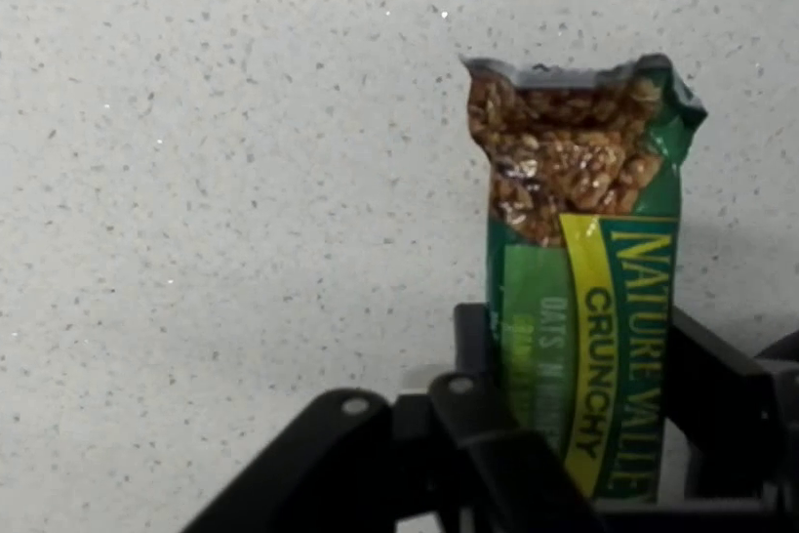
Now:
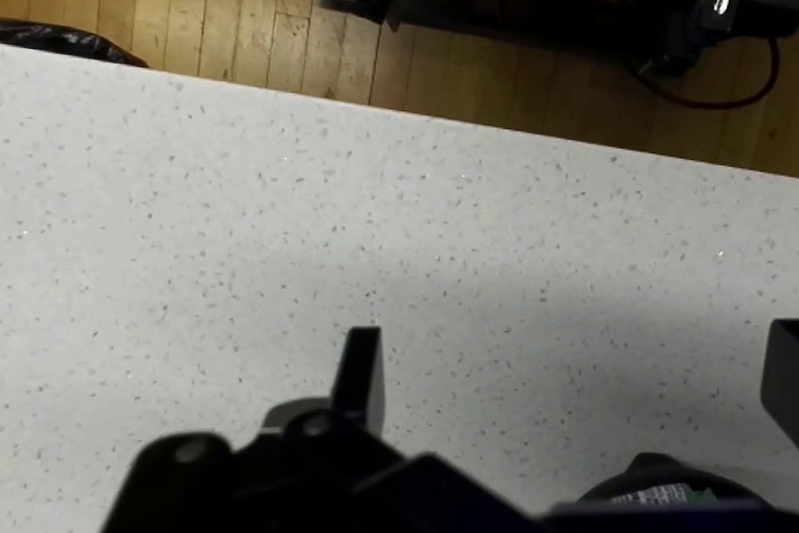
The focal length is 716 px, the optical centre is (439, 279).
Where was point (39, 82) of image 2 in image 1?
out of view
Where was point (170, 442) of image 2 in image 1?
on the gripper
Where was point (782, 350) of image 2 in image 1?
on the gripper
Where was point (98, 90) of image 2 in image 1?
out of view
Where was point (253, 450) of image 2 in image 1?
on the gripper
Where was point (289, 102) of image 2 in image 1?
out of view
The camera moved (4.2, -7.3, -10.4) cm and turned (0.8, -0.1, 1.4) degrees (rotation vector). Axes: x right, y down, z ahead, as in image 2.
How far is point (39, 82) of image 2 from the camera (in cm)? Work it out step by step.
In image 1: out of view, so can't triangulate
Depth ≈ 34.8 cm
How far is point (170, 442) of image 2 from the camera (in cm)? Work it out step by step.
In image 1: it moves with the camera, so can't triangulate
Depth ≈ 10.8 cm
